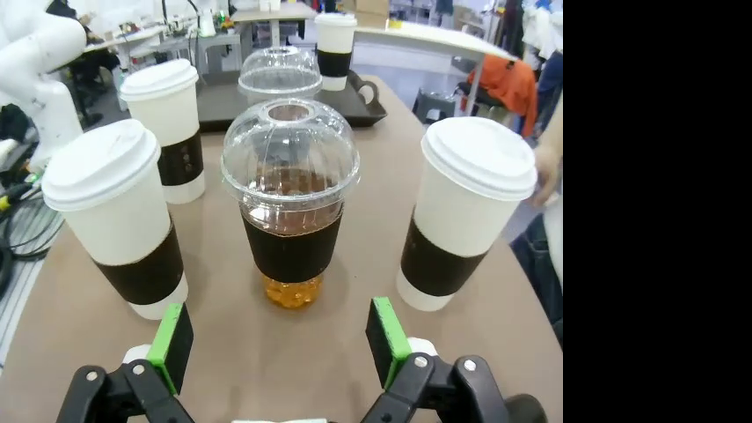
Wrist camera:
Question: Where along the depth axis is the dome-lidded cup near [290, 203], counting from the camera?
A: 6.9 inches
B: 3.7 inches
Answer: A

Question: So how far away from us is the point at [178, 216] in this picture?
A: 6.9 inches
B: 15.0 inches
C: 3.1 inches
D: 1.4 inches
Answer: B

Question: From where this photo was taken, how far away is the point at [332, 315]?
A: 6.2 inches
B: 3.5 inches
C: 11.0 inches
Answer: C

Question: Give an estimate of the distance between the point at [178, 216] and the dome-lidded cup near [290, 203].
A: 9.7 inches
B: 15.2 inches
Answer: A

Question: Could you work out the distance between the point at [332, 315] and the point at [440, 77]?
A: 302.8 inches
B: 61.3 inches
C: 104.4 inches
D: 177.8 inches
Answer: D

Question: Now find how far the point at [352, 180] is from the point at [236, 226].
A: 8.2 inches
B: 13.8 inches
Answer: A

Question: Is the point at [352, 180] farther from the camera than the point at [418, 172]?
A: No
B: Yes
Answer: A

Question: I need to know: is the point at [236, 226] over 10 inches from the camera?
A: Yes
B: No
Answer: A

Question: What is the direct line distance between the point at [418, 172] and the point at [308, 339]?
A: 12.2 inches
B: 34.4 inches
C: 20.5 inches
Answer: A

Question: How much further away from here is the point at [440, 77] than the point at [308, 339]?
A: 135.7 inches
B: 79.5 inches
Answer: A

